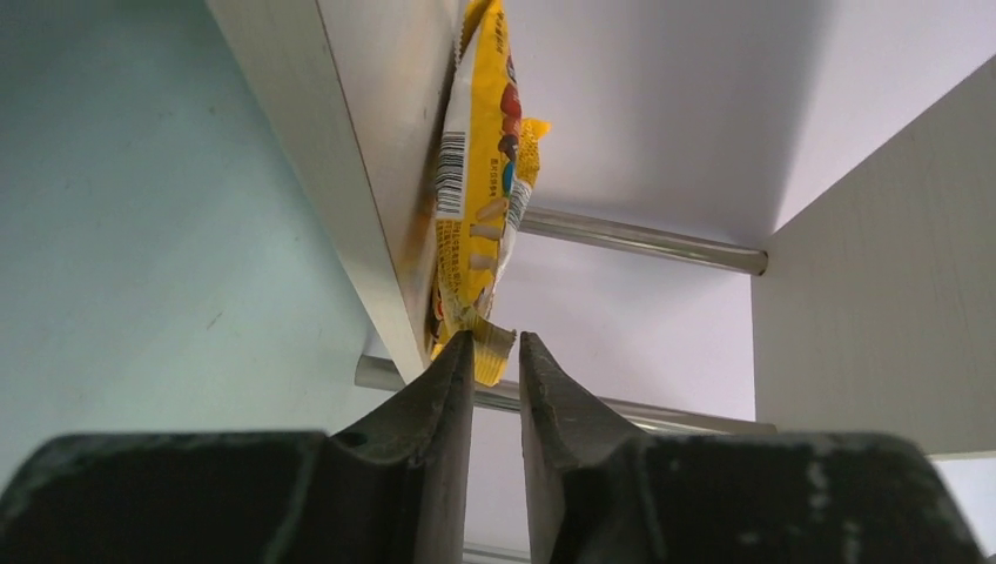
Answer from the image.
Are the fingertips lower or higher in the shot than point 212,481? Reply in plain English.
In the shot, the fingertips appear higher than point 212,481.

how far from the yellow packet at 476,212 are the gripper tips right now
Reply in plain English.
Measured at the fingertips, my distance to the yellow packet at 476,212 is 0.04 m.

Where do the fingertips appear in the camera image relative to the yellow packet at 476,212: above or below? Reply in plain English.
In the camera image, the fingertips are below the yellow packet at 476,212.

